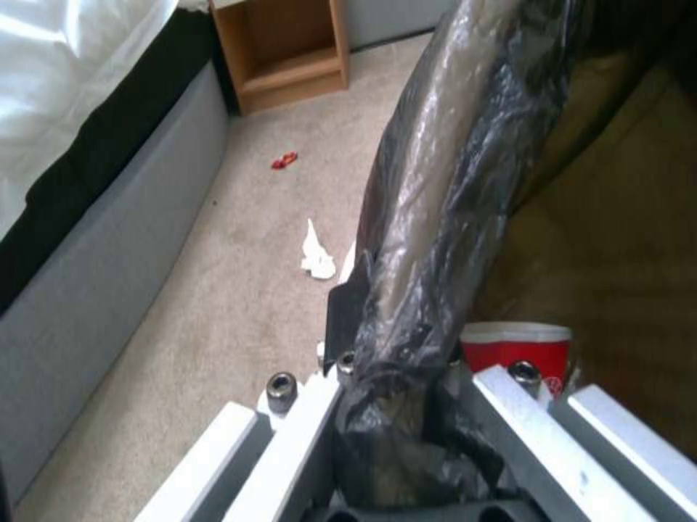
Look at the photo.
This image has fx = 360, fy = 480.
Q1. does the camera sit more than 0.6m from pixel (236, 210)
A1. Yes

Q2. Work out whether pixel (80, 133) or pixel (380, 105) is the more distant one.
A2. Pixel (380, 105)

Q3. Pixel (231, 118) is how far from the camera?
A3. 1.309m

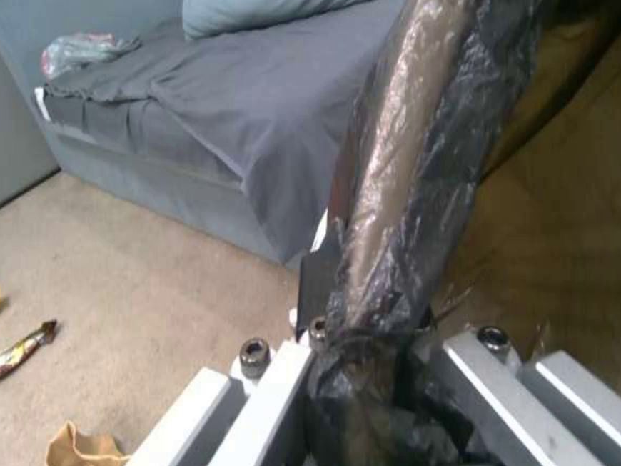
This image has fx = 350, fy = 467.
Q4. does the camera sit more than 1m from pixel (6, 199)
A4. Yes

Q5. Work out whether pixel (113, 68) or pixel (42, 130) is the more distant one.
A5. Pixel (42, 130)

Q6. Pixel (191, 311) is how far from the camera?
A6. 0.777m

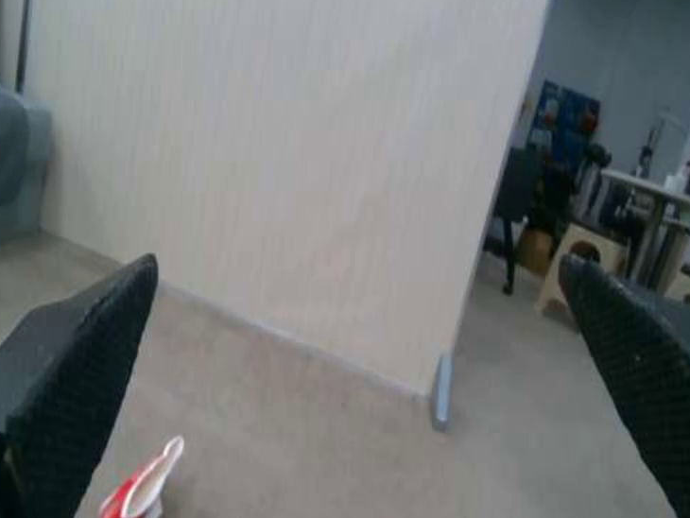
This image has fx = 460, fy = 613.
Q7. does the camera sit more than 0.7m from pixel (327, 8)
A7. Yes

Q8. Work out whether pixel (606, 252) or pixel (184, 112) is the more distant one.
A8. Pixel (606, 252)

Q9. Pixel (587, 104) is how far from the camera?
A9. 6.032m

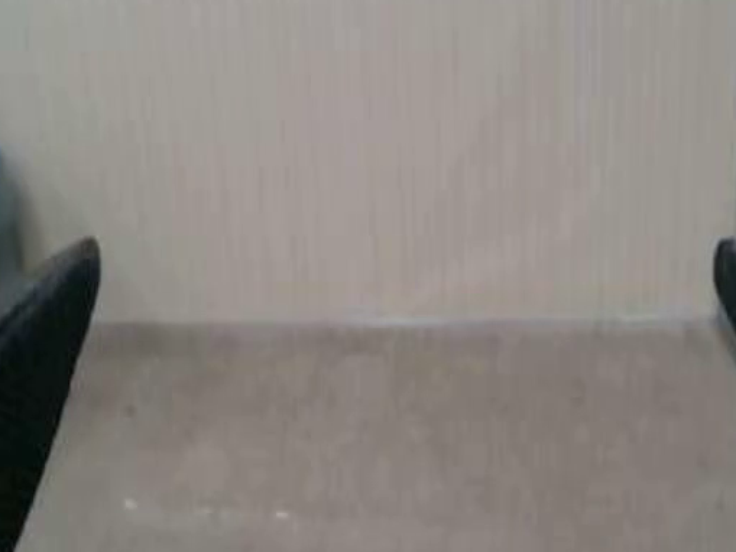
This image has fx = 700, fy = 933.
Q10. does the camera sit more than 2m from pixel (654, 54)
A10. No

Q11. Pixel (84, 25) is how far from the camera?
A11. 1.166m

